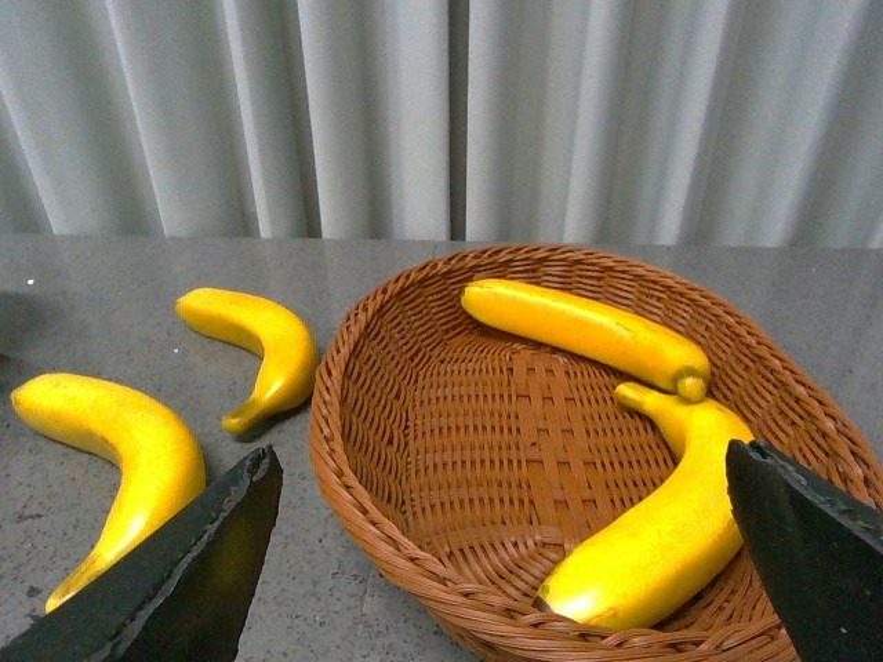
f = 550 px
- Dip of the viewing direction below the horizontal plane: 29°
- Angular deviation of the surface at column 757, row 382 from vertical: 19°
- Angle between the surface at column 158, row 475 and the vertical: 83°
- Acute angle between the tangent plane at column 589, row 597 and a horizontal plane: 10°
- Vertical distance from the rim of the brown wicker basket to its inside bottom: 6 cm
